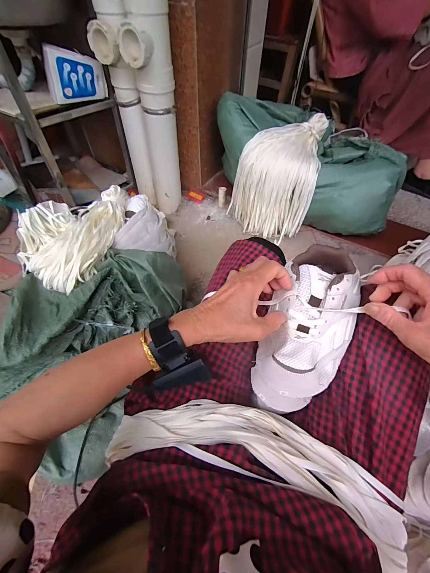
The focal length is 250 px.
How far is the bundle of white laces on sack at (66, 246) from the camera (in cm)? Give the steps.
Endpoints: (17, 224), (124, 224)
Real size: about 30.4 cm
Size in pixels = 124 - 17 = 107 px
Depth = focal length * real size / size in pixels = 250 * 30.4 / 107 = 71.0 cm
